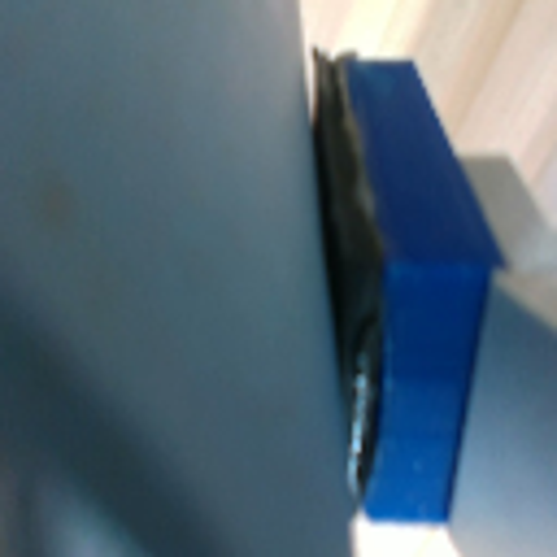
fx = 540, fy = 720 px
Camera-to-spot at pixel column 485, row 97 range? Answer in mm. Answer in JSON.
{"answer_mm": 467}
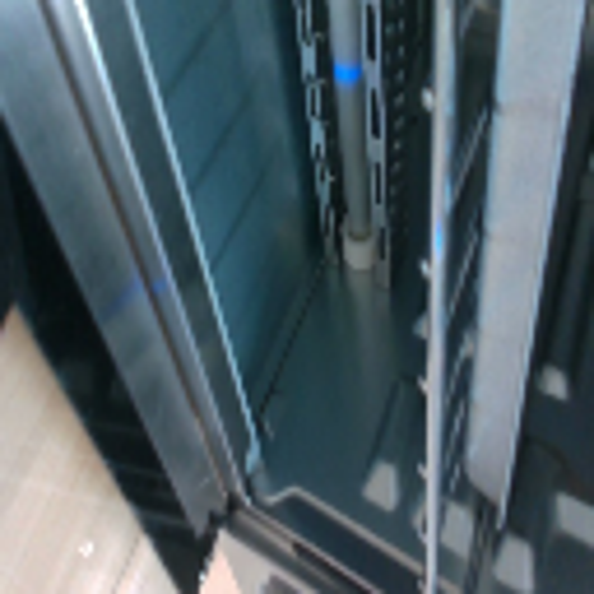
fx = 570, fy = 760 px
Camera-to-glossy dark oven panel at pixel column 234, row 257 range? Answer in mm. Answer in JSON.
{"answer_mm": 195}
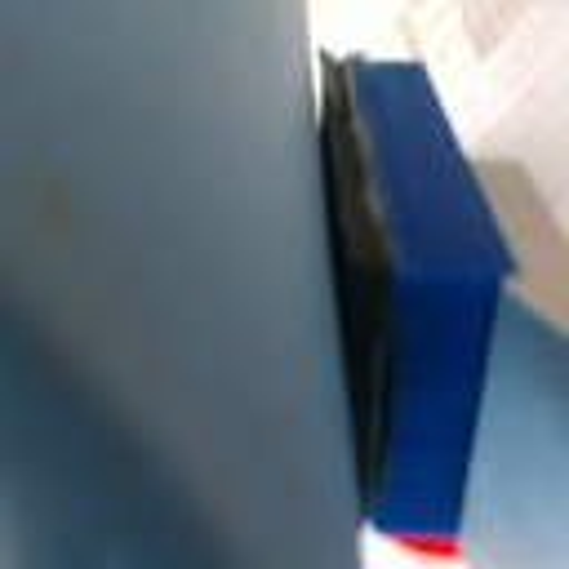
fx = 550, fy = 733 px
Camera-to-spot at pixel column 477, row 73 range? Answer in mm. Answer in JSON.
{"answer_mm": 234}
